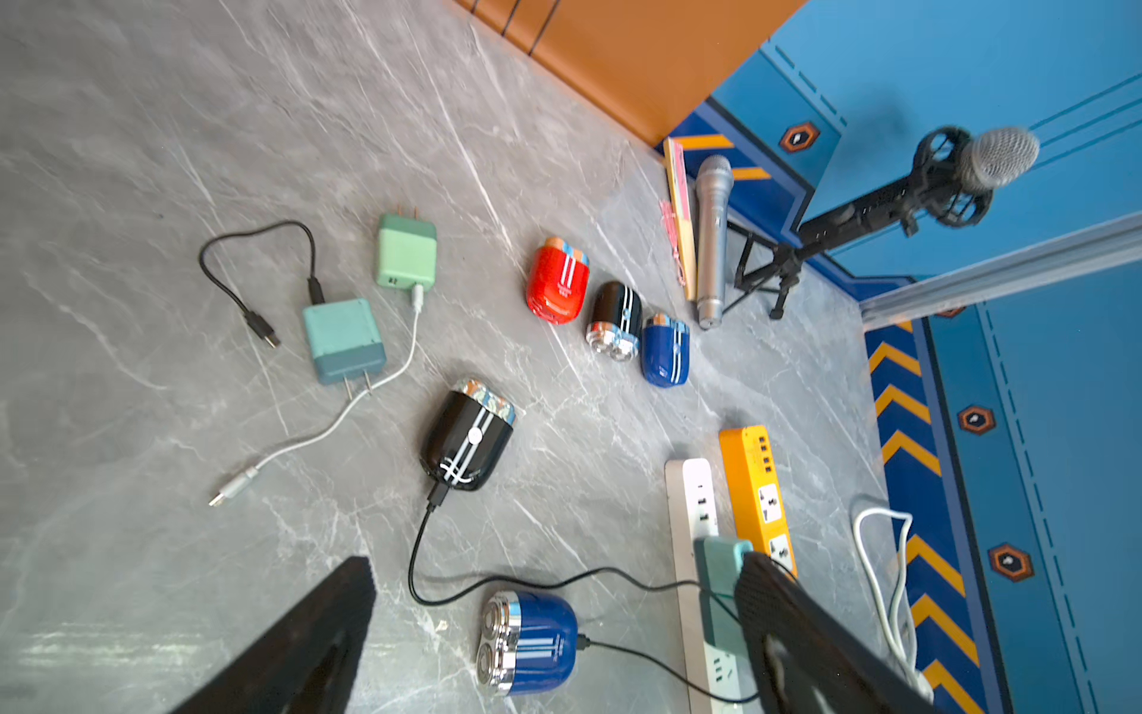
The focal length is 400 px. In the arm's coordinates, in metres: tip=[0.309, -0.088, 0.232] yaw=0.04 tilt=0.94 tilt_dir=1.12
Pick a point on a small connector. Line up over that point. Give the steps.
Small connector: pixel (256, 321)
Where the gripper would land: (385, 524)
Offset right in the picture ≈ -0.092 m
Offset up in the picture ≈ 0.115 m
Picture right, in the arm's axes = (cos(yaw), sin(yaw)) = (cos(0.04), sin(0.04)) = (0.999, 0.040)
Picture up, in the arm's axes = (-sin(yaw), cos(yaw)) = (-0.040, 0.999)
Move = offset right · picture right + offset up · picture up = -0.092 · (0.999, 0.040) + 0.115 · (-0.040, 0.999) = (-0.097, 0.111) m
Target = tip + move = (0.309, -0.088) + (-0.097, 0.111) = (0.212, 0.023) m
Distance to move = √((-0.097)² + 0.111²) = 0.147 m
Lined up before moving (within 0.02 m)? 0.147 ≥ 0.02, so no
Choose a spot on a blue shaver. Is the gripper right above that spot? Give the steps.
Blue shaver: pixel (664, 333)
Where the gripper would land: (385, 524)
Offset right in the picture ≈ 0.244 m
Offset up in the picture ≈ 0.164 m
Picture right, in the arm's axes = (cos(yaw), sin(yaw)) = (cos(0.04), sin(0.04)) = (0.999, 0.040)
Picture up, in the arm's axes = (-sin(yaw), cos(yaw)) = (-0.040, 0.999)
Move = offset right · picture right + offset up · picture up = 0.244 · (0.999, 0.040) + 0.164 · (-0.040, 0.999) = (0.237, 0.174) m
Target = tip + move = (0.309, -0.088) + (0.237, 0.174) = (0.546, 0.086) m
Distance to move = √(0.237² + 0.174²) = 0.294 m
Lined up (within 0.02 m)? 0.294 ≥ 0.02, so no
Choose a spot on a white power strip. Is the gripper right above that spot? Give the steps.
White power strip: pixel (711, 665)
Where the gripper would land: (385, 524)
Offset right in the picture ≈ 0.280 m
Offset up in the picture ≈ -0.118 m
Picture right, in the arm's axes = (cos(yaw), sin(yaw)) = (cos(0.04), sin(0.04)) = (0.999, 0.040)
Picture up, in the arm's axes = (-sin(yaw), cos(yaw)) = (-0.040, 0.999)
Move = offset right · picture right + offset up · picture up = 0.280 · (0.999, 0.040) + (-0.118) · (-0.040, 0.999) = (0.284, -0.107) m
Target = tip + move = (0.309, -0.088) + (0.284, -0.107) = (0.593, -0.195) m
Distance to move = √(0.284² + (-0.107)²) = 0.303 m
Lined up (within 0.02 m)? 0.303 ≥ 0.02, so no
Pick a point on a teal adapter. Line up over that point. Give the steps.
Teal adapter: pixel (406, 236)
Where the gripper would land: (385, 524)
Offset right in the picture ≈ -0.015 m, after correcting for the viewing angle (in raw pixels, the point is right of the landing spot)
Offset up in the picture ≈ 0.188 m
Picture right, in the arm's axes = (cos(yaw), sin(yaw)) = (cos(0.04), sin(0.04)) = (0.999, 0.040)
Picture up, in the arm's axes = (-sin(yaw), cos(yaw)) = (-0.040, 0.999)
Move = offset right · picture right + offset up · picture up = -0.015 · (0.999, 0.040) + 0.188 · (-0.040, 0.999) = (-0.023, 0.187) m
Target = tip + move = (0.309, -0.088) + (-0.023, 0.187) = (0.286, 0.099) m
Distance to move = √((-0.023)² + 0.187²) = 0.188 m
Lined up before moving (within 0.02 m)? 0.188 ≥ 0.02, so no
